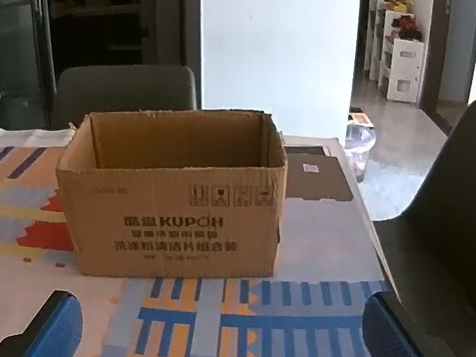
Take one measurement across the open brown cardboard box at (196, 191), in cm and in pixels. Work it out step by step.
True size ≈ 23.3 cm
Edges: (57, 191), (286, 191)
Apparent size = 286 − 57 = 229 px
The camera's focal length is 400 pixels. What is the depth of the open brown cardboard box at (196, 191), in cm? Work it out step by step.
Depth = focal length × true size / apparent size = 400 × 23.3 / 229 = 40.7 cm
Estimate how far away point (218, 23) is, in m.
1.434
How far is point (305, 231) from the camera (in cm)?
53.9
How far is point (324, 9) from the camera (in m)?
1.367
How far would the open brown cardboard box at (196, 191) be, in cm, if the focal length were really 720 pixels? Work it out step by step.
Depth = focal length × true size / apparent size = 720 × 23.3 / 229 = 73.3 cm
